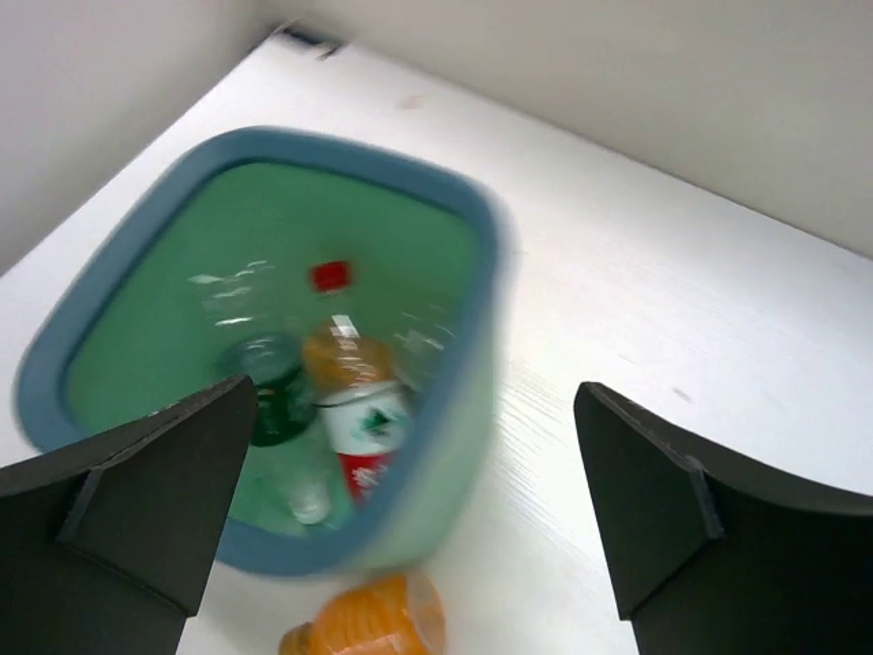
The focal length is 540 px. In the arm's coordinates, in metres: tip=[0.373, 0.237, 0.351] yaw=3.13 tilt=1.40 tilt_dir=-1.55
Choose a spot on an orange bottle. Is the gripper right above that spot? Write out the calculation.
Orange bottle: at (368, 622)
Where the gripper would land: (487, 551)
Error right in the picture ≈ -0.079 m
Error up in the picture ≈ -0.054 m
Picture right, in the arm's axes = (cos(yaw), sin(yaw)) = (cos(3.13), sin(3.13)) = (-1.000, 0.012)
Picture up, in the arm's axes = (-sin(yaw), cos(yaw)) = (-0.012, -1.000)
Move = error right · picture right + error up · picture up = -0.079 · (-1.000, 0.012) + (-0.054) · (-0.012, -1.000) = (0.080, 0.053) m
New position = tip + move = (0.373, 0.237) + (0.080, 0.053) = (0.453, 0.290) m
Length of the move = √(0.080² + 0.053²) = 0.096 m
Lined up (within 0.02 m)? 0.096 ≥ 0.02, so no
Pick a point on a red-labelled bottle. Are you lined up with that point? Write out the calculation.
Red-labelled bottle: at (362, 434)
Where the gripper would land: (487, 551)
Error right in the picture ≈ -0.082 m
Error up in the picture ≈ 0.067 m
Picture right, in the arm's axes = (cos(yaw), sin(yaw)) = (cos(3.13), sin(3.13)) = (-1.000, 0.012)
Picture up, in the arm's axes = (-sin(yaw), cos(yaw)) = (-0.012, -1.000)
Move = error right · picture right + error up · picture up = -0.082 · (-1.000, 0.012) + 0.067 · (-0.012, -1.000) = (0.081, -0.068) m
New position = tip + move = (0.373, 0.237) + (0.081, -0.068) = (0.454, 0.169) m
Length of the move = √(0.081² + (-0.068)²) = 0.106 m
Lined up (within 0.02 m)? 0.106 ≥ 0.02, so no
